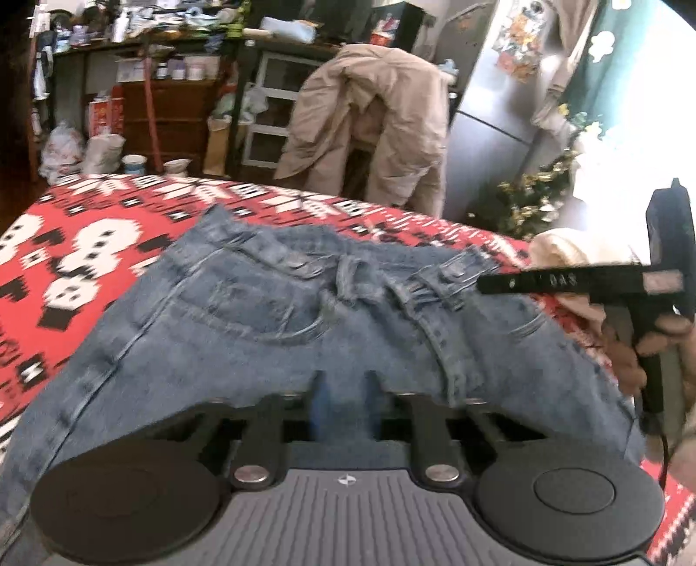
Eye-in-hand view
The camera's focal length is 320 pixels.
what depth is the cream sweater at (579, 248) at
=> The depth of the cream sweater at (579, 248) is 34.3 centimeters.
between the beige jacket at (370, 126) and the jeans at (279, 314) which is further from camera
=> As for the beige jacket at (370, 126) and the jeans at (279, 314), the farther away is the beige jacket.
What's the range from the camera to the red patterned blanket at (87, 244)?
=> In this image, the depth of the red patterned blanket at (87, 244) is roughly 21.9 centimeters.
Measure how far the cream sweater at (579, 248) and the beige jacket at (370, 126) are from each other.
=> The straight-line distance between the cream sweater at (579, 248) and the beige jacket at (370, 126) is 80.0 centimeters.
